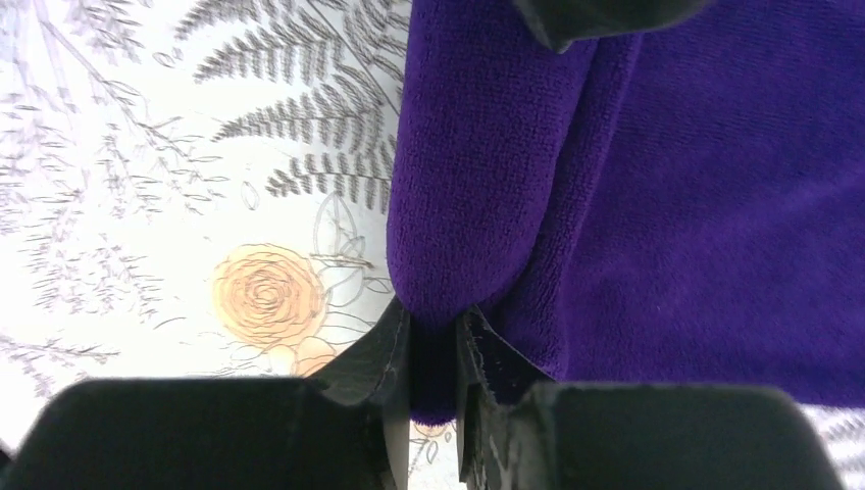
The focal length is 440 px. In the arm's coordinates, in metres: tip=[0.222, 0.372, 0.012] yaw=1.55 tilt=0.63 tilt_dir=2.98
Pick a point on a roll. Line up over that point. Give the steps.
Roll: pixel (434, 363)
Going straight down, the gripper lands at: (433, 301)
Error right in the image ≈ -0.003 m
Error up in the image ≈ -0.010 m
Image right, in the arm's axes = (cos(yaw), sin(yaw)) = (cos(1.55), sin(1.55)) = (0.021, 1.000)
Image up, in the arm's axes = (-sin(yaw), cos(yaw)) = (-1.000, 0.021)
Move = error right × image right + error up × image up = -0.003 × (0.021, 1.000) + (-0.010) × (-1.000, 0.021) = (0.010, -0.003) m
Target = tip + move = (0.222, 0.372) + (0.010, -0.003) = (0.232, 0.369) m
Distance to move = √(0.010² + (-0.003)²) = 0.010 m
Lined up to begin with (within 0.02 m)? 0.010 < 0.02, so yes
